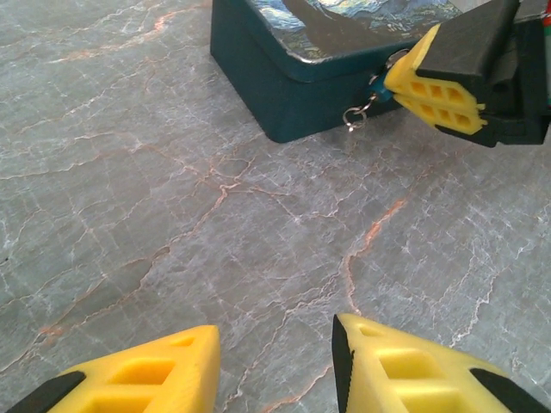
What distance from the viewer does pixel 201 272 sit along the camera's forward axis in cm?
19.7

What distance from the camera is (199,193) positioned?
22.3 centimetres

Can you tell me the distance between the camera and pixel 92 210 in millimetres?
202

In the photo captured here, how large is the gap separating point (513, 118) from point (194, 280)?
0.184 metres

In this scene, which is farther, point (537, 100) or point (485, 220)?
point (485, 220)

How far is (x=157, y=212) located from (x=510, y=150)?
319 mm

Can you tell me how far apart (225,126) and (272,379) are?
0.575ft

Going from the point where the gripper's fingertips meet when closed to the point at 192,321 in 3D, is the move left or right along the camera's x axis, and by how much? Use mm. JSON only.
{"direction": "left", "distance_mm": 44}

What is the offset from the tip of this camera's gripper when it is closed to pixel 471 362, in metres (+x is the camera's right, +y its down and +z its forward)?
(0.038, -0.004, -0.028)

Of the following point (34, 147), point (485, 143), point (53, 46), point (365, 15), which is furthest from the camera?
point (53, 46)

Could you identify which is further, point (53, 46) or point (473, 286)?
point (53, 46)

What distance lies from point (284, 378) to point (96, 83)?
0.790ft

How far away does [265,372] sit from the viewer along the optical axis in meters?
0.177

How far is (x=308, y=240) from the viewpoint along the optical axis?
0.728ft

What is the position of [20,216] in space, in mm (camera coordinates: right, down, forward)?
(-143, 5, 191)

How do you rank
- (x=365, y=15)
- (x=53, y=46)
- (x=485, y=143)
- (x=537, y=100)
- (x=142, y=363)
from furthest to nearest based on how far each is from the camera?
1. (x=53, y=46)
2. (x=365, y=15)
3. (x=485, y=143)
4. (x=537, y=100)
5. (x=142, y=363)

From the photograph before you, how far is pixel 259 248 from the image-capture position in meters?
0.212

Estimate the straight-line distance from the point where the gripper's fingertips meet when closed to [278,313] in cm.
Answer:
10.4

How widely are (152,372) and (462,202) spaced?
267 millimetres

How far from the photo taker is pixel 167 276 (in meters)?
0.192

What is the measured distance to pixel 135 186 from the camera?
8.49 inches

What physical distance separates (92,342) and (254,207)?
0.388 ft

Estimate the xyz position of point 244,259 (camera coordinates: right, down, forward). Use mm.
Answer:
(-16, 32, 206)

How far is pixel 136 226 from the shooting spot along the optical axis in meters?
0.202

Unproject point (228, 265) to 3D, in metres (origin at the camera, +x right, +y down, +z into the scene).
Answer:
(-0.025, 0.035, 0.202)

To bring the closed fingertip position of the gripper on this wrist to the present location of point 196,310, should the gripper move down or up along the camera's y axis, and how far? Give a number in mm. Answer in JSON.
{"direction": "down", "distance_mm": 22}

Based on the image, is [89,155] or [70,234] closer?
[70,234]
